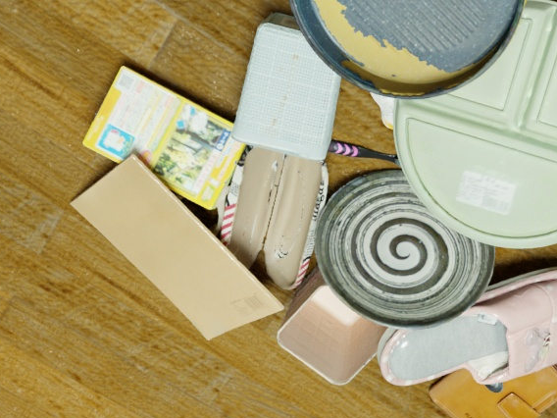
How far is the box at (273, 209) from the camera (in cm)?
90.9
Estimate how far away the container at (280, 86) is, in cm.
84.6
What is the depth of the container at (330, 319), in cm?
93.3
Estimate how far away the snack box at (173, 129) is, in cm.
88.3
